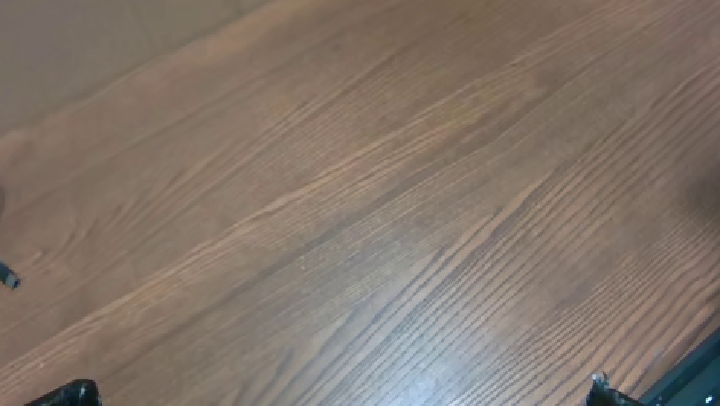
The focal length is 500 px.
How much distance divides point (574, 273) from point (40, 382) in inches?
20.10

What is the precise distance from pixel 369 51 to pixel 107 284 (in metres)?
0.448

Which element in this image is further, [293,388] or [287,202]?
[287,202]

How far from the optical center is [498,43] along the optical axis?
67.4 cm

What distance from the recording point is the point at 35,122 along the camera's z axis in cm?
69.9

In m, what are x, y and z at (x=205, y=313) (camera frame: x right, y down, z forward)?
(-0.152, 0.108, 0.475)

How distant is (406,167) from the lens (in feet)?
1.838

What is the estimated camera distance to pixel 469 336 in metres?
0.430

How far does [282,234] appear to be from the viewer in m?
0.524

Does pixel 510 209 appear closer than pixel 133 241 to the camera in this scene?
Yes

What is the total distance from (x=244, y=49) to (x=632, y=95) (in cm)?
51.9

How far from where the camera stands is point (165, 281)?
0.504 meters

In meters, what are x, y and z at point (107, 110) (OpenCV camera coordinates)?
(-0.356, -0.130, 0.696)

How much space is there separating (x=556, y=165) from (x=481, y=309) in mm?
191

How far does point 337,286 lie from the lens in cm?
47.6

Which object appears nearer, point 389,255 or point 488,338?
point 488,338

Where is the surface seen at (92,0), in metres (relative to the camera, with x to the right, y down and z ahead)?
(-0.361, -0.272, 0.671)

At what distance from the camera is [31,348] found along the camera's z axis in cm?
47.3

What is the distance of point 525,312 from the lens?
0.438 m

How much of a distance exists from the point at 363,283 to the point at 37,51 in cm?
55.5

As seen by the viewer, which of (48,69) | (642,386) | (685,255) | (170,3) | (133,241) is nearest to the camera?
(642,386)

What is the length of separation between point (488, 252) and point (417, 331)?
0.352 ft

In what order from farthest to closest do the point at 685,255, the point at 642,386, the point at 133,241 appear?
the point at 133,241, the point at 685,255, the point at 642,386
